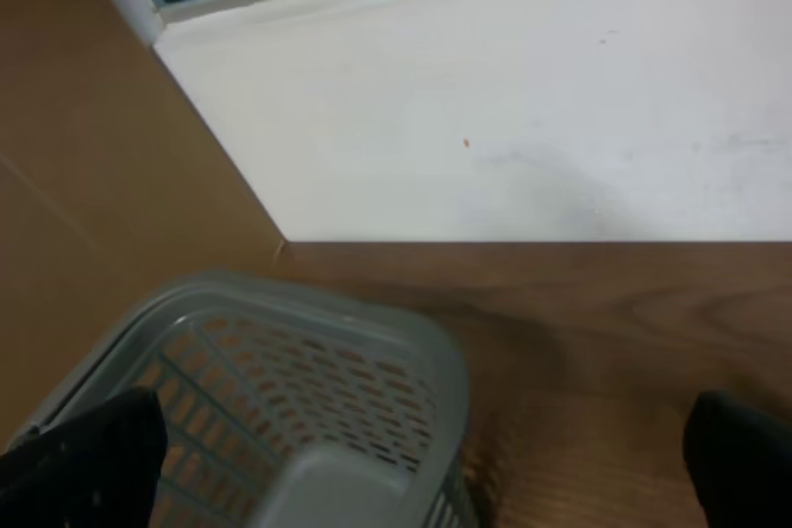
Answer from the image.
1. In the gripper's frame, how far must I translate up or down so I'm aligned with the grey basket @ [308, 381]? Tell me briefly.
The gripper should go 0.261 m down.
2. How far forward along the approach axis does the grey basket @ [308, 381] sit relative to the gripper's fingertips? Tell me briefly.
Still 0.298 m.
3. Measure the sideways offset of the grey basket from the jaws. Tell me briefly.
Something like 0.097 m left.
